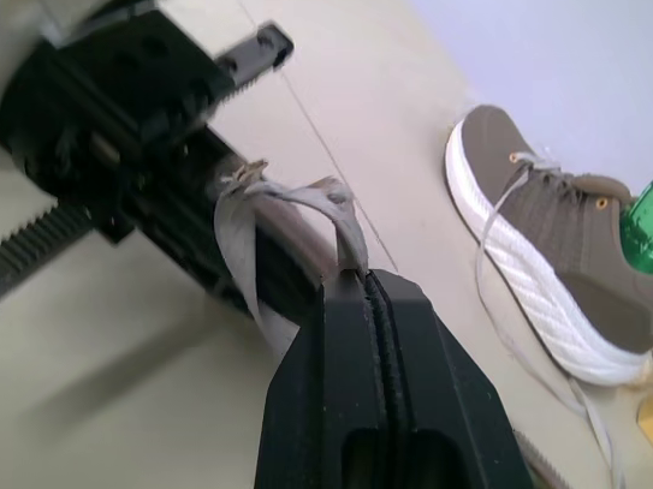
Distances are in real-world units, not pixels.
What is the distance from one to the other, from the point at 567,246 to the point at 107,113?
35.3 centimetres

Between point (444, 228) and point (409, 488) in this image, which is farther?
point (444, 228)

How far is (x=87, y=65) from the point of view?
115mm

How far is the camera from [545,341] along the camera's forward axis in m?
0.38

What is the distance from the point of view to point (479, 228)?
16.09 inches

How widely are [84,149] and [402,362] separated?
0.10 m

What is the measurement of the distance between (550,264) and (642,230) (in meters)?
0.07

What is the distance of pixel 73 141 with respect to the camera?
0.12 m

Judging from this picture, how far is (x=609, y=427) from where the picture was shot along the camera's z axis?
0.37 metres

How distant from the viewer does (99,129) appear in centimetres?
11.8

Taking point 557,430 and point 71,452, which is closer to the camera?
point 71,452

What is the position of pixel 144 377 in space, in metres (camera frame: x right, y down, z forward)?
(-0.069, 0.051, 0.177)

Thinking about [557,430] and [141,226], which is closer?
[141,226]

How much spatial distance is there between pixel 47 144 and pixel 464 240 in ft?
1.12

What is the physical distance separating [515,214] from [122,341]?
325mm

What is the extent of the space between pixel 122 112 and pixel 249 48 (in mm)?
53

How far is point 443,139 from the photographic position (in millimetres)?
510

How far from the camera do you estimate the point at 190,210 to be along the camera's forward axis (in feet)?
0.44

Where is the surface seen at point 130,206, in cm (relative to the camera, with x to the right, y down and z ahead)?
(-5.7, -1.1, 13.8)

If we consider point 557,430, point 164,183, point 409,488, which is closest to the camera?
point 409,488

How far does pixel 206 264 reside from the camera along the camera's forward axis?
0.14 meters

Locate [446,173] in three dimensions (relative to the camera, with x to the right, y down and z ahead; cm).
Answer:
(11.6, -6.8, 46.3)

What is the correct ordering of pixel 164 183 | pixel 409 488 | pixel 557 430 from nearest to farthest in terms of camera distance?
pixel 409 488, pixel 164 183, pixel 557 430
